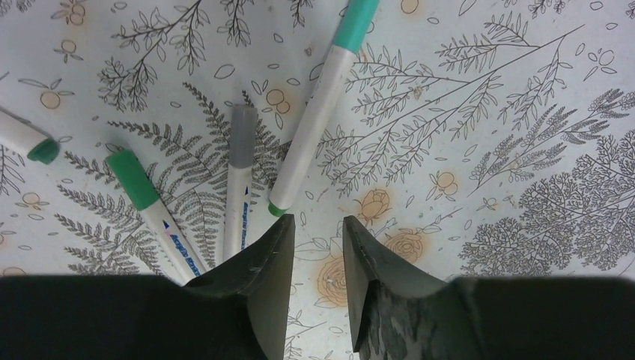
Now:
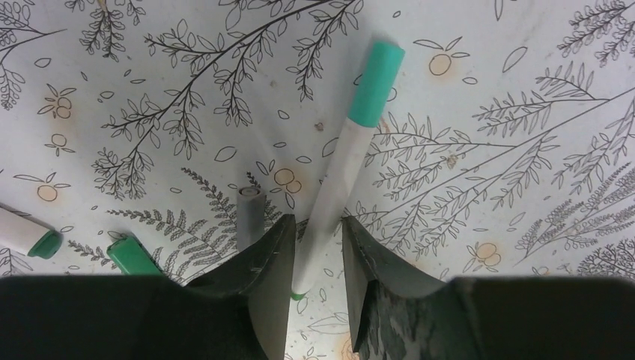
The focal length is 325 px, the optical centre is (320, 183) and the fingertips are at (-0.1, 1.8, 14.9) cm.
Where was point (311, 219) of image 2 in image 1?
[295, 140]
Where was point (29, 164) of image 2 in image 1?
[36, 69]
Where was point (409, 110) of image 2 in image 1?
[383, 43]
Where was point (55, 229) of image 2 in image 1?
[53, 138]
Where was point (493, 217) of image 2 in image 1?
[451, 148]
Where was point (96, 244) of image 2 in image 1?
[93, 157]
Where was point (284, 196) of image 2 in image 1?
[274, 116]
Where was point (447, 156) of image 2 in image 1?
[414, 87]
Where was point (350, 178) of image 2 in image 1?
[332, 102]
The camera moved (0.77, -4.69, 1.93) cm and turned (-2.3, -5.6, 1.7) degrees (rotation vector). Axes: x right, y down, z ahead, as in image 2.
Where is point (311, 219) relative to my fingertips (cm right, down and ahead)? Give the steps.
Same point in image 1: (295, 140)
Lens distortion: small
Without the rotation = (295, 140) rotated by (2.3, 5.6, -1.7) degrees = (325, 127)
Shift in y = 127 − 219 = -92 px
Pixels from centre = 127 − 183 = -56 px
Depth = (focal length × move down − pixels from centre × move ahead) ÷ shift = (325 × (-4.69) − (-56) × 1.93) ÷ (-92) = (-1524.25 − (-108.08)) ÷ (-92) = -1416.17 ÷ (-92) = 15.4 cm
Right of the camera = (x − centre x) × depth ÷ focal length = (311 − 320) × 15.4 ÷ 325 = -0.4 cm
Down from the camera = (y − centre y) × depth ÷ focal length = (219 − 183) × 15.4 ÷ 325 = 1.7 cm
From the fingertips = (right, down, depth) − fingertips = (-0.4, 1.7, 15.4) − (-0.1, 1.8, 14.9) = (-0.3, -0.1, 0.5) cm
Between the fingers? yes
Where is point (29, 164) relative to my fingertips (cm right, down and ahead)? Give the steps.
Same point in image 1: (36, 69)
Lens distortion: small
Without the rotation = (36, 69) rotated by (2.3, 5.6, -1.7) degrees = (81, 71)
Shift in y = 71 − 164 = -93 px
Pixels from centre = 71 − 183 = -112 px
Depth = (focal length × move down − pixels from centre × move ahead) ÷ shift = (325 × (-4.69) − (-112) × 1.93) ÷ (-93) = (-1524.25 − (-216.16)) ÷ (-93) = -1308.09 ÷ (-93) = 14.1 cm
Right of the camera ≈ -12.8 cm
Down from the camera ≈ -0.8 cm
From the fingertips = (right, down, depth) − fingertips = (-12.8, -0.8, 14.1) − (-0.1, 1.8, 14.9) = (-12.7, -2.6, -0.8) cm
Between the fingers? no
